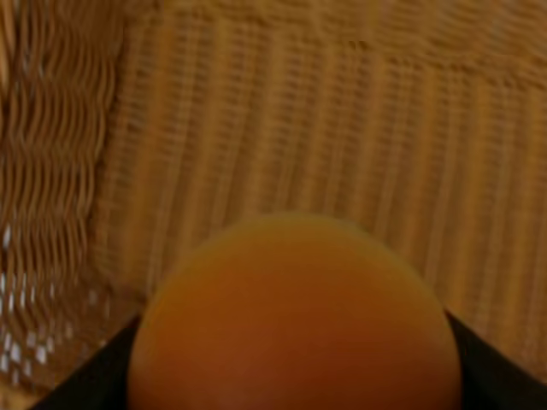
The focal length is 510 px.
closest to lens, the surface at (38, 67) or the surface at (107, 49): The surface at (38, 67)
depth order the surface at (28, 101) vs the surface at (179, 243) - farther: The surface at (179, 243)
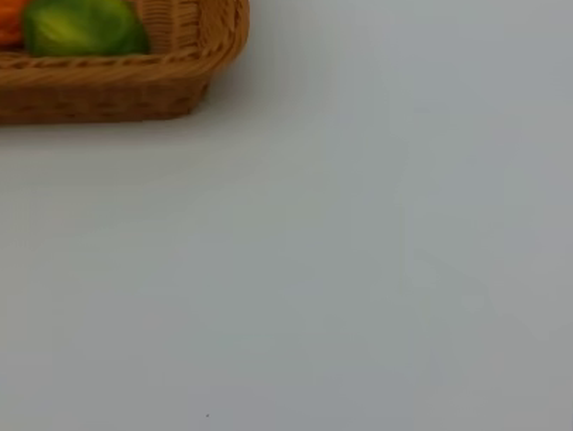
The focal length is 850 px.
closest to lens, the surface at (489, 48) or the surface at (367, 421): The surface at (367, 421)
depth order the surface at (505, 16) vs the surface at (2, 348) - farther: The surface at (505, 16)
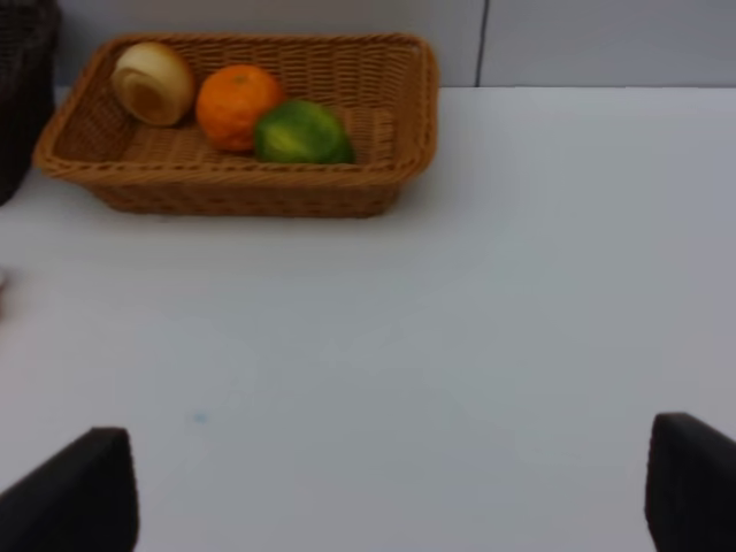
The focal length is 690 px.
closest to lens, the surface at (454, 236) or the surface at (606, 505): The surface at (606, 505)
depth order the surface at (661, 390) vs the surface at (267, 27) - farther: The surface at (267, 27)
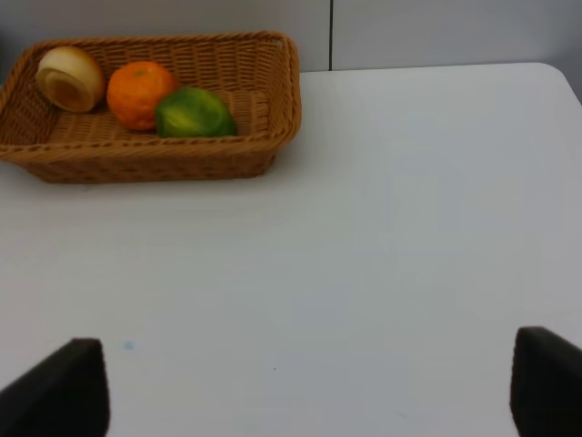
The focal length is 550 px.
closest to lens, the surface at (38, 204) or the surface at (546, 414): The surface at (546, 414)
depth order the surface at (370, 401) vs the surface at (250, 182) - farther: The surface at (250, 182)
